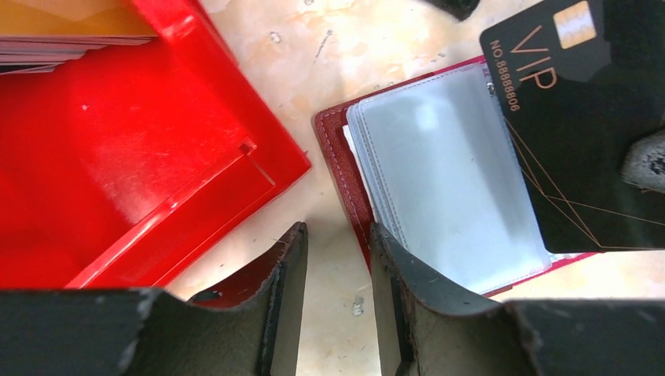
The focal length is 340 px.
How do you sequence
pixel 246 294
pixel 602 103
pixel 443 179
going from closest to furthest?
pixel 246 294 < pixel 602 103 < pixel 443 179

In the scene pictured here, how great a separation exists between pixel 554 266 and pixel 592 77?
9.2cm

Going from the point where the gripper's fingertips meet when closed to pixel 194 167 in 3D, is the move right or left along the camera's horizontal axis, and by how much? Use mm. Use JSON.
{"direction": "left", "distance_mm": 64}

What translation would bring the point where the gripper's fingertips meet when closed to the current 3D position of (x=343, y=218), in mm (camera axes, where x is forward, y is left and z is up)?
(6, -3, 6)

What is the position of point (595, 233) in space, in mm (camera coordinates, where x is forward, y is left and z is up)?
(114, -88, -16)

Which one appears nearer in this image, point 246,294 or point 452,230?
point 246,294

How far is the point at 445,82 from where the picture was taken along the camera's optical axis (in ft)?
0.481

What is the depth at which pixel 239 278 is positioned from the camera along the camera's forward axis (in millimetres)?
86

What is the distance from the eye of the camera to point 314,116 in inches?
6.13

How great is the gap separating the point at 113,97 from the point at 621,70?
191mm

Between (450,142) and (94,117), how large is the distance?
0.159 meters

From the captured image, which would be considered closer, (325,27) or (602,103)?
(602,103)

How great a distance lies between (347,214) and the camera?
0.508ft

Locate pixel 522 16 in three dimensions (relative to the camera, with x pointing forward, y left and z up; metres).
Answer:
(0.108, -0.059, 0.055)

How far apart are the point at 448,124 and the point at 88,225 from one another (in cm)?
16.5

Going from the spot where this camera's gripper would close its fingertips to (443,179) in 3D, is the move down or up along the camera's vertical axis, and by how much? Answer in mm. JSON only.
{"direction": "up", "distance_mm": 23}

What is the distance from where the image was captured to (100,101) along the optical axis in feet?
0.494

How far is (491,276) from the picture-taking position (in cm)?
15.1

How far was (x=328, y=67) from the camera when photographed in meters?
0.157

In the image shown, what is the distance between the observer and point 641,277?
0.519 feet

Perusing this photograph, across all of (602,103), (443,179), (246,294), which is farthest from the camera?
(443,179)

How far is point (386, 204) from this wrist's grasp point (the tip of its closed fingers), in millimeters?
24

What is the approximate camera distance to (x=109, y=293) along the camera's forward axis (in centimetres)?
3.4

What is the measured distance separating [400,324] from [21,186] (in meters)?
0.173

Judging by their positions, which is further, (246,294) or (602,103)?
(602,103)

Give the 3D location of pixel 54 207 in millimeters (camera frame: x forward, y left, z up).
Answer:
(149, 126, -9)

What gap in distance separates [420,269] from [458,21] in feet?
0.412
